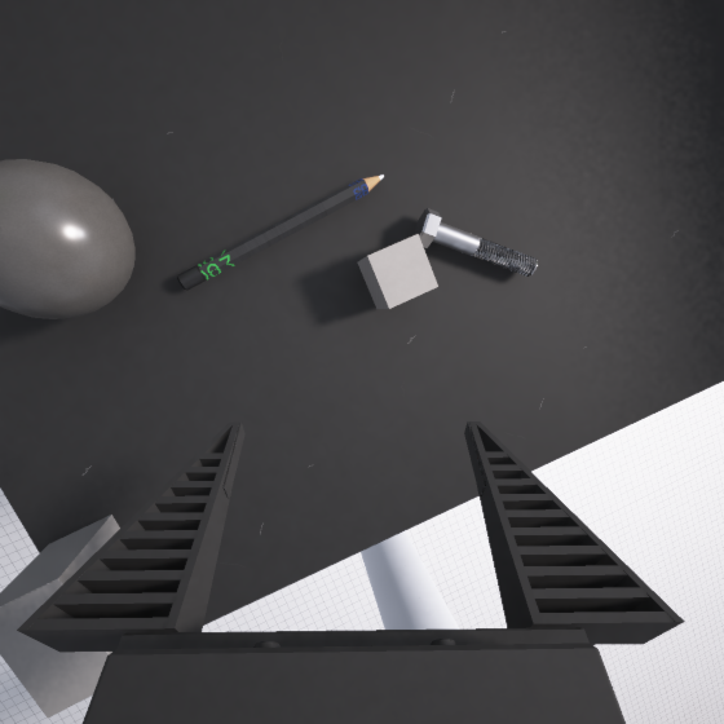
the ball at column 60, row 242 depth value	0.155 metres.
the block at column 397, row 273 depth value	0.214 metres.
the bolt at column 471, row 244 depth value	0.235 metres.
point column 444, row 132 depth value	0.238 metres.
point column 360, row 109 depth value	0.228 metres.
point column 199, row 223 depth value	0.220 metres.
